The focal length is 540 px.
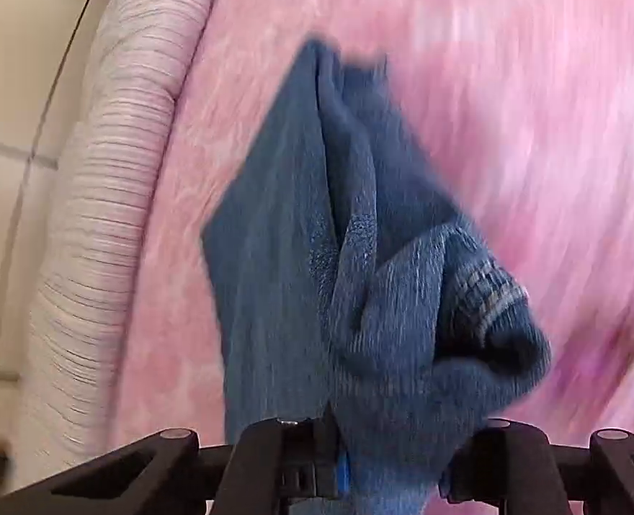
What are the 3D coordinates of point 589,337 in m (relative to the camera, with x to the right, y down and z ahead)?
(0.110, 0.032, 0.198)

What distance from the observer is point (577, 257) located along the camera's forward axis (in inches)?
8.33

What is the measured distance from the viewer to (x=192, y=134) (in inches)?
29.11

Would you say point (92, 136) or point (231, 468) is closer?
point (231, 468)

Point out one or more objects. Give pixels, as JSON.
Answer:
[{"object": "jeans", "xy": [367, 307]}]

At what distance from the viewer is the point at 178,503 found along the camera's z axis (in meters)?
0.080

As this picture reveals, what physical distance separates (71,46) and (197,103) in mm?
1544

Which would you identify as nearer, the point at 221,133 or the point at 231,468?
the point at 231,468

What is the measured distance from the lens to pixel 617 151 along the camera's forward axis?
205 mm

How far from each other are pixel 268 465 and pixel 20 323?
2.182 m

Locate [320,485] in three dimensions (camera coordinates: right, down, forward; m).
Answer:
(0.000, 0.045, 0.101)

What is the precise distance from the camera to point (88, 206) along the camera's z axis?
0.807 m

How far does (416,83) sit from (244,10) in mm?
461

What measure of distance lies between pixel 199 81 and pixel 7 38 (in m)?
1.573

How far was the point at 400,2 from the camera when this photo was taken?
1.249 feet

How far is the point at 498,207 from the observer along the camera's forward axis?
258 mm

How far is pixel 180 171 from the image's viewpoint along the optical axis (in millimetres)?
748
